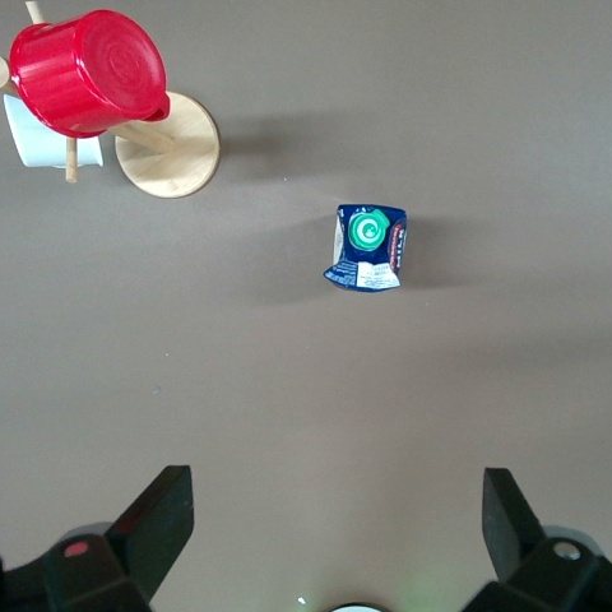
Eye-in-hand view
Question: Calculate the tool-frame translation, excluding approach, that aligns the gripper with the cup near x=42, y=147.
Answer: You'd move 280 mm to the left and 184 mm up.

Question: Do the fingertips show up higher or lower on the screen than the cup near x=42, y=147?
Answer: The fingertips are lower in the photo.

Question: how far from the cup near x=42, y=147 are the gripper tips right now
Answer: Looks like 441 mm.

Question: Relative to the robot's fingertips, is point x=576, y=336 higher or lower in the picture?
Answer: In the picture, point x=576, y=336 appears higher than the robot's fingertips.

